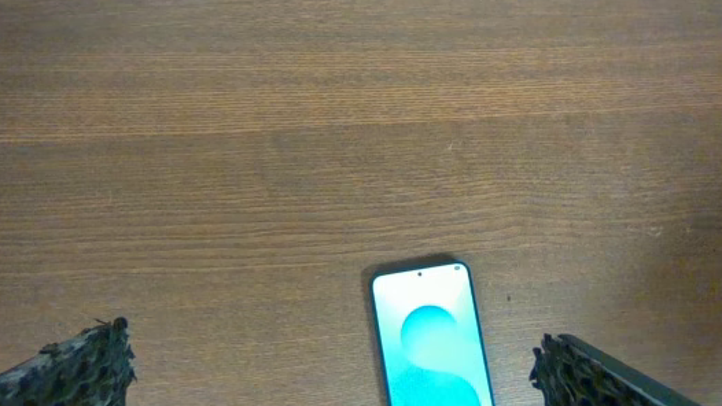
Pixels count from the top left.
Query: Point column 63, row 192 — depth?
Result: 0.316 m
Query: How far does the phone at pixel column 435, row 358 lie from the point of view of this shot?
Result: 0.324 m
Query: Let me know the depth of point column 460, row 55.
Result: 0.373 m
Query: How far from the camera would you say point column 147, row 67 is?
Result: 0.337 m
Query: Given 0.8 m, is point column 105, row 15 nearer the camera than that? Reply YES or NO.
Result: YES
Query: Distance between the phone at pixel column 435, row 358 and point column 105, row 15 please
Result: 0.365 m
